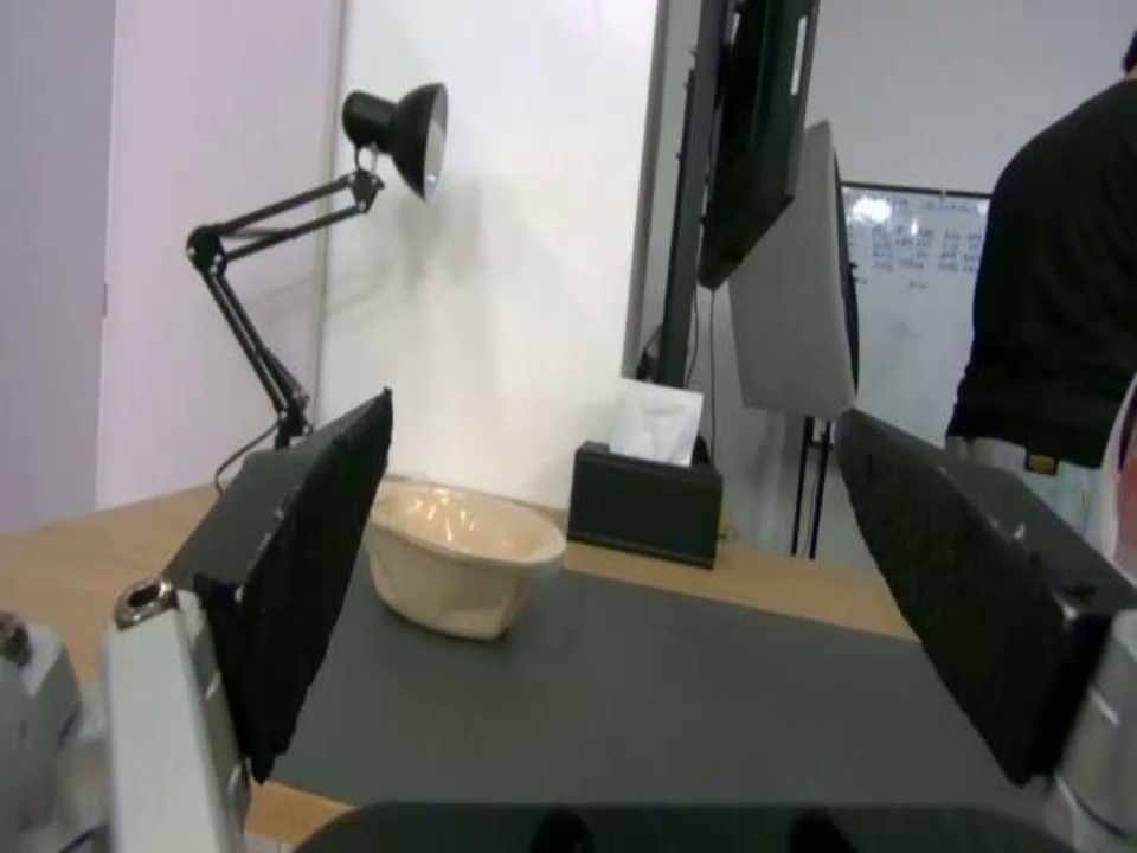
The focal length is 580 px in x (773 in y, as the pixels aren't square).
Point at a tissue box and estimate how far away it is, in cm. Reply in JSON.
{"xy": [629, 505], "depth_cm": 77.5}
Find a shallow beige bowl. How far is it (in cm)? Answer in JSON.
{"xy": [456, 555], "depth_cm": 43.3}
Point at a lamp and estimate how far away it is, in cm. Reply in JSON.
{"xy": [409, 128], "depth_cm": 79.4}
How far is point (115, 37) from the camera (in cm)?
100.9
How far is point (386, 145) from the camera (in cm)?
81.0
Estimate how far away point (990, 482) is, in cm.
9.7
